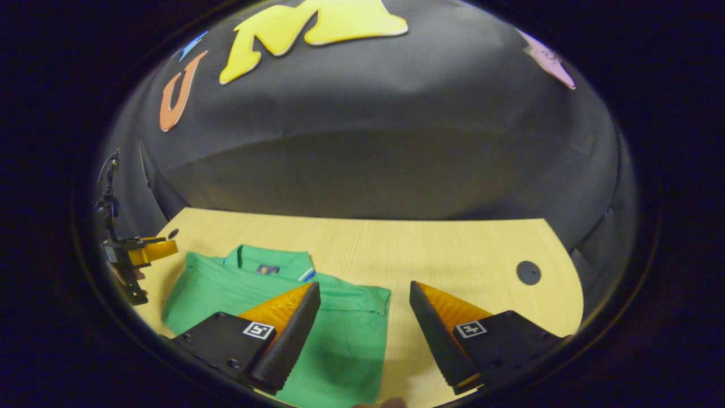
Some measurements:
- dist the point at column 342, row 280 to the point at column 403, row 292 (cm): 8.3
- depth of the point at column 464, row 138 (cm): 21.3
- range offset the point at column 244, row 160 behind the point at column 492, row 175 (cm): 3.8
- range to the point at column 260, row 121 (cm): 22.9
- Distance (the point at column 492, row 175, the point at column 244, row 160) (cm): 44.8
